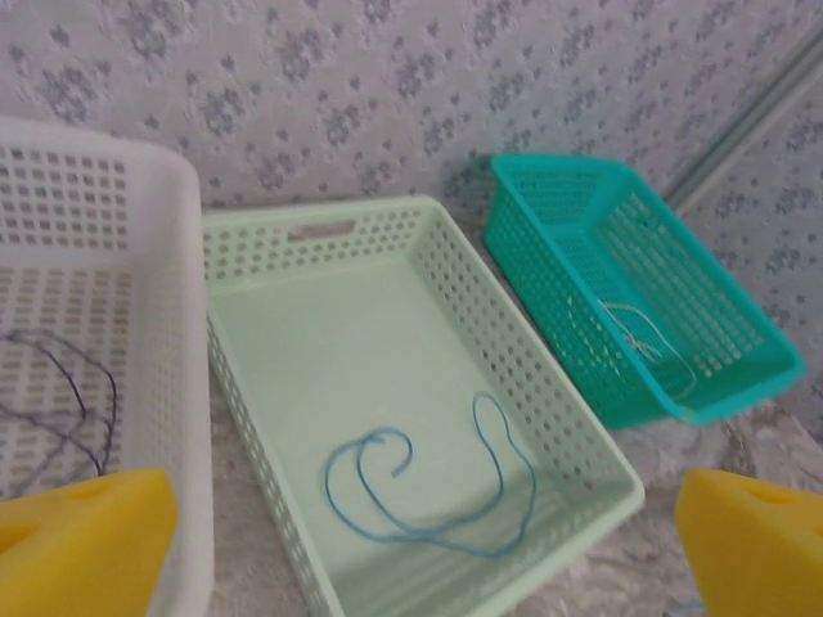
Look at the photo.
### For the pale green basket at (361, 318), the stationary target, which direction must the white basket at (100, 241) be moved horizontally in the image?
right

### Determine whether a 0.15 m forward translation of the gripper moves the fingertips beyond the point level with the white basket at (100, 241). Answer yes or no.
no

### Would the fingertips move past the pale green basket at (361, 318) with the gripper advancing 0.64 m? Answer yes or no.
yes

